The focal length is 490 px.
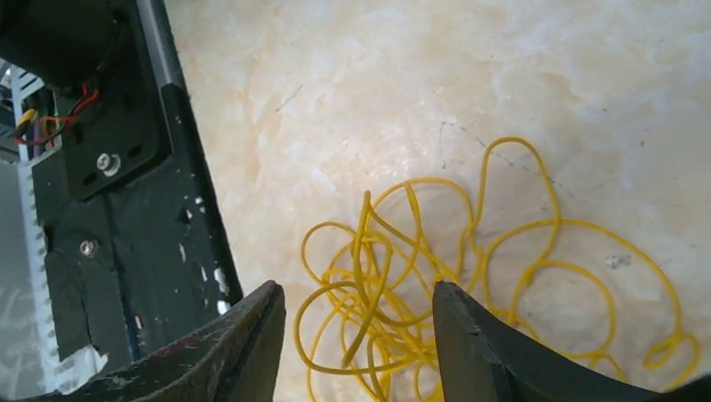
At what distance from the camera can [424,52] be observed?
0.807ft

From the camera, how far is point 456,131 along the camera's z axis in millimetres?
229

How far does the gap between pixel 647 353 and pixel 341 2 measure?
0.224 m

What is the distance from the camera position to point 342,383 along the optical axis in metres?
0.220

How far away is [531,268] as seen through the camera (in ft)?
0.654

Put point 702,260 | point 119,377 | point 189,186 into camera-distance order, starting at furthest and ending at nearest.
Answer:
point 189,186 > point 702,260 > point 119,377

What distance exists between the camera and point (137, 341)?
266 mm

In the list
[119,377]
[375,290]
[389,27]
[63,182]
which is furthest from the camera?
[63,182]

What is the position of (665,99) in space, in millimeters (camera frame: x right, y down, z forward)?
(127, -41, 197)

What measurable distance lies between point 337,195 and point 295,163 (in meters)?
0.031

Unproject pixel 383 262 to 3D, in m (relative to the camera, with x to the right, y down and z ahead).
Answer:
(0.013, 0.029, 0.227)

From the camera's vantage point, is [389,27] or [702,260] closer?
[702,260]

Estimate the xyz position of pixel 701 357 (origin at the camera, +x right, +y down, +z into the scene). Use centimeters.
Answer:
(12.6, 5.7, 17.0)

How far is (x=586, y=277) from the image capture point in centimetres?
19.2

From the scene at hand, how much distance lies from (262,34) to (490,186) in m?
0.162

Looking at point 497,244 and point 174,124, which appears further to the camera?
point 174,124

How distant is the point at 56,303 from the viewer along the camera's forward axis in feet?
0.952

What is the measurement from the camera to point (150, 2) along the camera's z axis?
1.092 ft

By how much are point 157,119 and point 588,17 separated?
0.770ft

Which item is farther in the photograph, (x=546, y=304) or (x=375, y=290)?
(x=375, y=290)

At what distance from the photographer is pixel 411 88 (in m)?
0.244

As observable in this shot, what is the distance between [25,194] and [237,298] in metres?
0.179

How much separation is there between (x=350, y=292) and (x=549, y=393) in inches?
6.57
